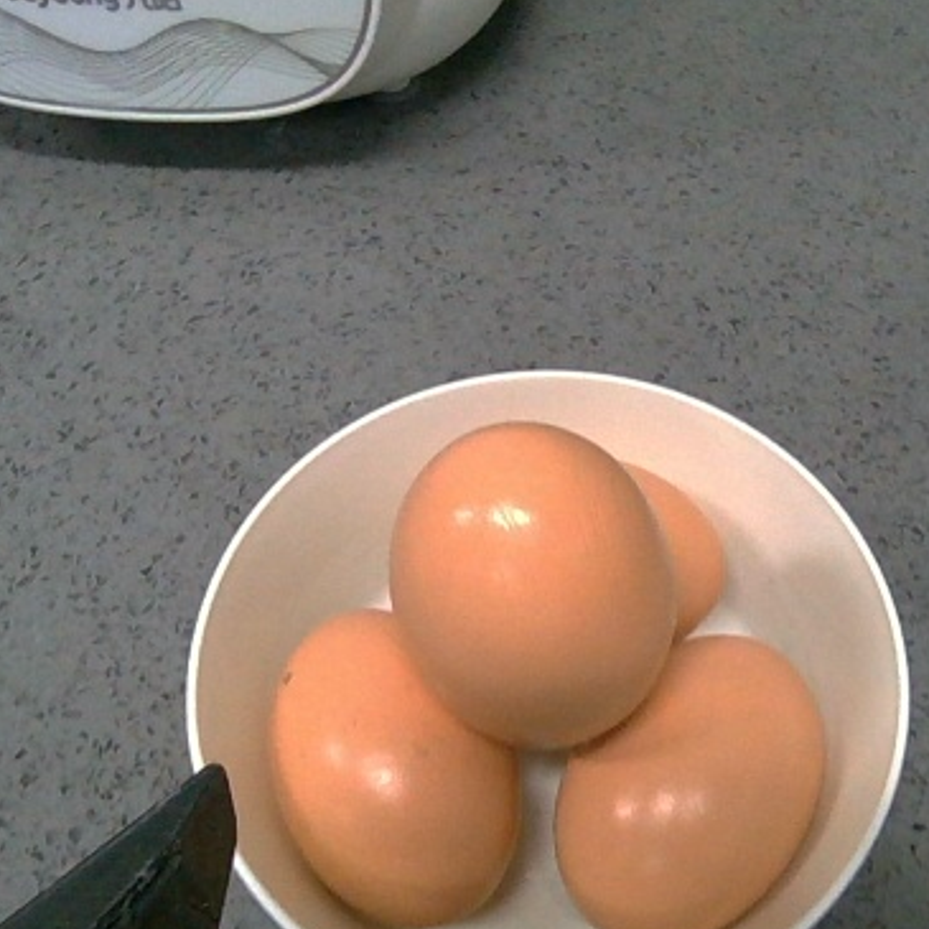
Query: Must the jaws be moved left so they line up with the white appliance at pixel (100, 31)?
[1] No [2] Yes
Result: 2
Query: How much more forward travel do the fingers need to be level with the white appliance at pixel (100, 31)?
[1] 147 mm [2] 216 mm [3] 99 mm [4] 67 mm
Result: 2
Query: How far is the white appliance at pixel (100, 31) displaced vertically from the end effector's aim, in the end effector frame?
[1] down by 60 mm [2] up by 60 mm
Result: 2
